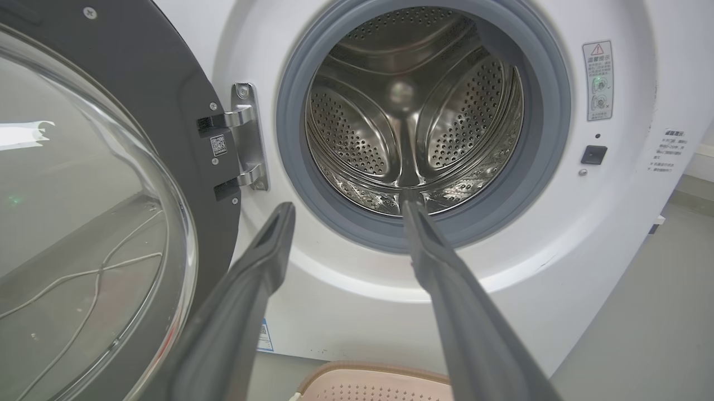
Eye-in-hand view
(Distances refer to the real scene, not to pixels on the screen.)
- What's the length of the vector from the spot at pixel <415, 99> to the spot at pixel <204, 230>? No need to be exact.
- Roughly 0.56 meters
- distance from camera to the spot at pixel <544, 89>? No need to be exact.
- Roughly 0.29 meters
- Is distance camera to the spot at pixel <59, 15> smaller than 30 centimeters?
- Yes
